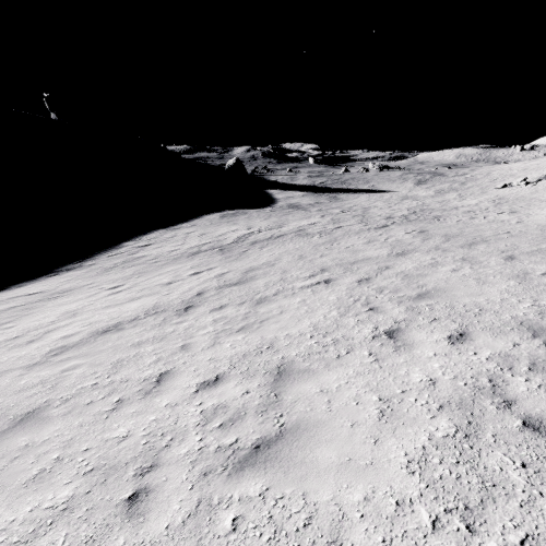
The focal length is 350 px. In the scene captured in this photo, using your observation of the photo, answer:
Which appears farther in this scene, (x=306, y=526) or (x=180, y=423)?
(x=180, y=423)

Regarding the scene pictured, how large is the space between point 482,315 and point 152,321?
7751 millimetres

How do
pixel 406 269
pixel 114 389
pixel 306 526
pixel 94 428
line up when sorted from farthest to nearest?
pixel 406 269 → pixel 114 389 → pixel 94 428 → pixel 306 526

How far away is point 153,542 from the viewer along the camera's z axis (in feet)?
9.37

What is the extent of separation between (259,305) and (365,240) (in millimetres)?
8059

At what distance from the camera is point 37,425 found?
16.5 feet

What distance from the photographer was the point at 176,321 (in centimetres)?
915

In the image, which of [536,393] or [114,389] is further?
[114,389]

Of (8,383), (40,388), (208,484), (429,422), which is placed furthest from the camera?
(8,383)

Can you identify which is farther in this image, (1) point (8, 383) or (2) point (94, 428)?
(1) point (8, 383)

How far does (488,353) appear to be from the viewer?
530cm

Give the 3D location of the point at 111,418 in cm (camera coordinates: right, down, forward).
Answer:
(-238, 216, 493)

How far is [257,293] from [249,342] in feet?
11.5

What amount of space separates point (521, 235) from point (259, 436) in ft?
42.8

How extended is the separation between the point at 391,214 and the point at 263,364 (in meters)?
20.8

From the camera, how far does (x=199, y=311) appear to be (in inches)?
380

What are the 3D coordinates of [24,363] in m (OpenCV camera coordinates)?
(-5.85, 2.13, 7.84)

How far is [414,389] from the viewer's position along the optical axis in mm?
4611

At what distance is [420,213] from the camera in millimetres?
23296

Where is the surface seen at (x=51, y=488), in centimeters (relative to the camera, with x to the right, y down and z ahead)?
(-243, 237, 360)

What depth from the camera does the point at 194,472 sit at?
3632 millimetres

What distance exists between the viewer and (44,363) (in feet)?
25.0

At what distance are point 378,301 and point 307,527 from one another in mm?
5946
